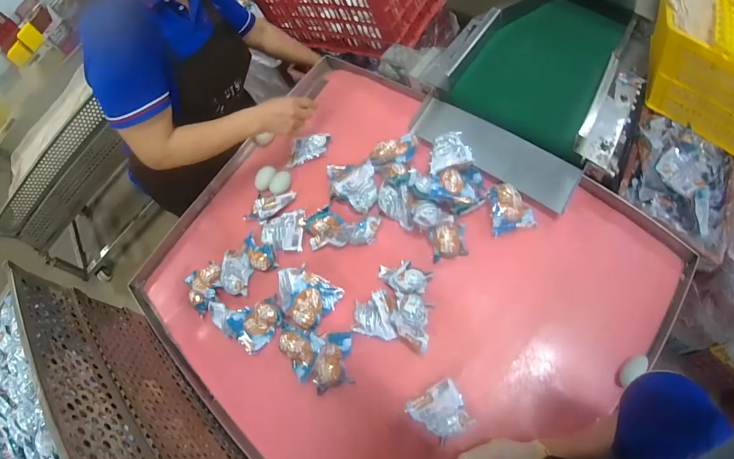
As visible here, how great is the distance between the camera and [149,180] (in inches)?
35.36

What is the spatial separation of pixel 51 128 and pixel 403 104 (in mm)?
2402

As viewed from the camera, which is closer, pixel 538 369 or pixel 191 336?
pixel 538 369

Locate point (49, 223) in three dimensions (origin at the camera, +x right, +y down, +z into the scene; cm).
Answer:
(-171.3, -1.7, 165.4)

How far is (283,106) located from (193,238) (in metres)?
0.413

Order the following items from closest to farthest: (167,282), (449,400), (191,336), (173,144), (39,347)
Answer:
1. (39,347)
2. (449,400)
3. (173,144)
4. (191,336)
5. (167,282)

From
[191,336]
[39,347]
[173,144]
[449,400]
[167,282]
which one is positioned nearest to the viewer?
[39,347]

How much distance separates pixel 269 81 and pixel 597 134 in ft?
3.470

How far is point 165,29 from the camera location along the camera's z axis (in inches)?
23.97

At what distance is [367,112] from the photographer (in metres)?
0.907

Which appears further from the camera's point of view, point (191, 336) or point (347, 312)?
point (191, 336)

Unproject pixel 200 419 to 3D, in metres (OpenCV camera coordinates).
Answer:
(-0.311, 0.381, 0.668)

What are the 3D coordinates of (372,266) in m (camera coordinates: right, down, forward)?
(0.011, 0.071, 0.774)

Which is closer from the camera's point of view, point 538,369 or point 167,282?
point 538,369

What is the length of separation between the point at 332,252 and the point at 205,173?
15.01 inches

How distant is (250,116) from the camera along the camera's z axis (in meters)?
0.733

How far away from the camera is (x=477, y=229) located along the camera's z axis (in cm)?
74.2

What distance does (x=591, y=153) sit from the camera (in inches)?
26.94

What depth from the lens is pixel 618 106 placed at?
711 mm

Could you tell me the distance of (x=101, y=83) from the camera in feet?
1.871

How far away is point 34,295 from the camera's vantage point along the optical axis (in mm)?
502

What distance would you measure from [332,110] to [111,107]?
513mm

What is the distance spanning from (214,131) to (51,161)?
1.322 m
